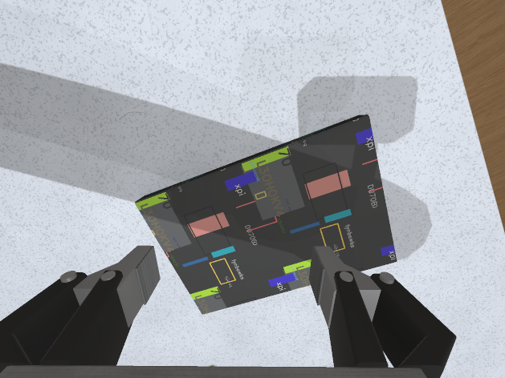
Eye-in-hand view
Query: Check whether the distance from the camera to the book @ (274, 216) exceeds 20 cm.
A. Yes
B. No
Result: B.
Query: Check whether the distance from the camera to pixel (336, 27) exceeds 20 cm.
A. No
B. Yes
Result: A.
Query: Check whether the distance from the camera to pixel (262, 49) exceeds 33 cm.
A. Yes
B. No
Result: B.
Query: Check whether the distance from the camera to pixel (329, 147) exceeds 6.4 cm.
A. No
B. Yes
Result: B.
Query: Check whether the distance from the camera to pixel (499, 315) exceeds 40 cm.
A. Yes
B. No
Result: B.
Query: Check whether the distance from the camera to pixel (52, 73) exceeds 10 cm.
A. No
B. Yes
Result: B.
